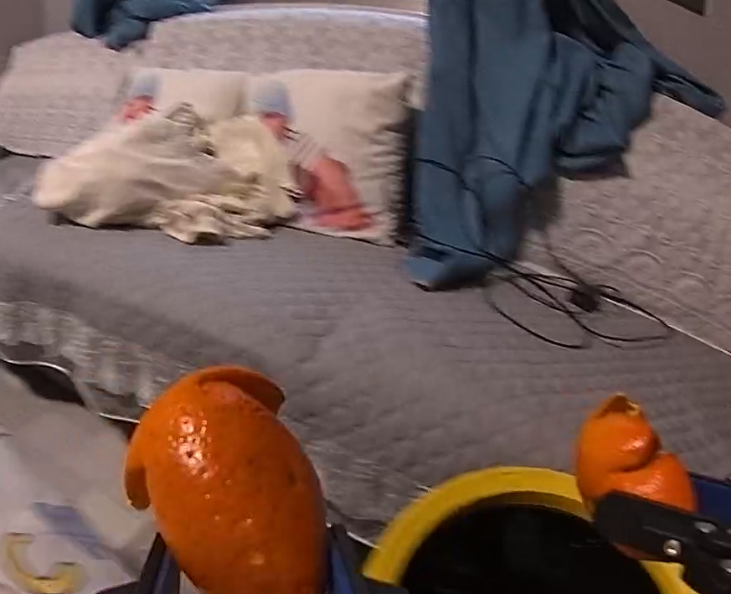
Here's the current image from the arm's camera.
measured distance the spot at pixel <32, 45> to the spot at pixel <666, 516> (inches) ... 90.7
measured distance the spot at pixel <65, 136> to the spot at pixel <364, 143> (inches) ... 44.3
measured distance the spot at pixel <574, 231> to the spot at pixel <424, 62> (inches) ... 19.6
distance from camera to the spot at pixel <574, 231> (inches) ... 40.6
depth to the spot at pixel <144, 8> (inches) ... 54.6
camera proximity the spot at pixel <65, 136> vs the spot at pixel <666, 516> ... spot at pixel <666, 516>
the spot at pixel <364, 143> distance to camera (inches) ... 40.4
